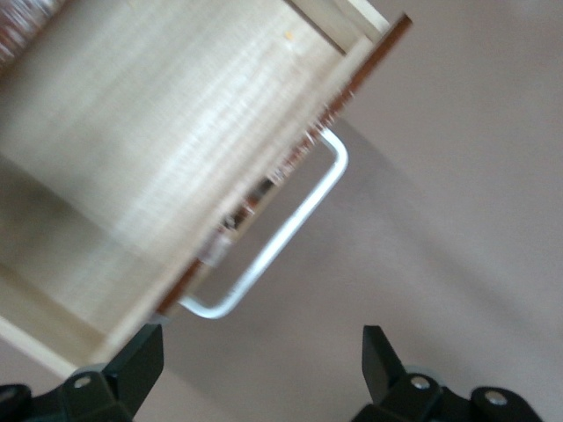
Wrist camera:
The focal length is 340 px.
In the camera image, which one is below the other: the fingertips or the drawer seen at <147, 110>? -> The fingertips.
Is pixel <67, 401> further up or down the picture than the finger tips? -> Down.
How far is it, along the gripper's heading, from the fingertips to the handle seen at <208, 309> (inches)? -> 3.3 inches.
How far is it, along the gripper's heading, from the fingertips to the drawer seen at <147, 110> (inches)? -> 5.2 inches.
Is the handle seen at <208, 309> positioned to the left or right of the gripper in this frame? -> Left.
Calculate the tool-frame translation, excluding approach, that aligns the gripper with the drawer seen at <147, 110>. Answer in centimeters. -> 10.5 centimeters to the left, 13.9 centimeters up.
